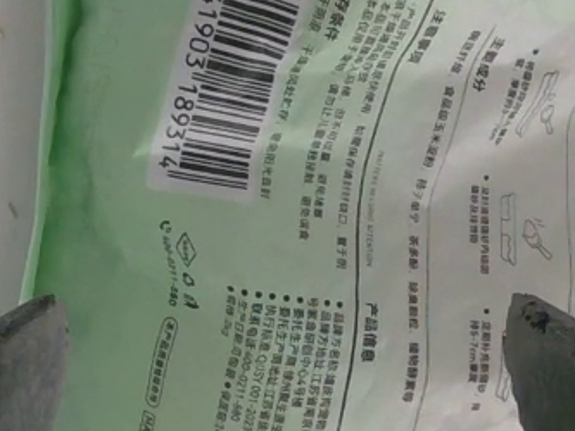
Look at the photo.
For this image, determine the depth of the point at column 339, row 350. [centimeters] 22.2 cm
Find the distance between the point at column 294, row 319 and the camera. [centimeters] 21.9 cm
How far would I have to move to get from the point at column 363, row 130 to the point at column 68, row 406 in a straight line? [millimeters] 130 mm
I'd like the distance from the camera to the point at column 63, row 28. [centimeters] 20.8 cm
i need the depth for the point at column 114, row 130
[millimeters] 207 mm
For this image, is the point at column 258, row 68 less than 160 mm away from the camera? no
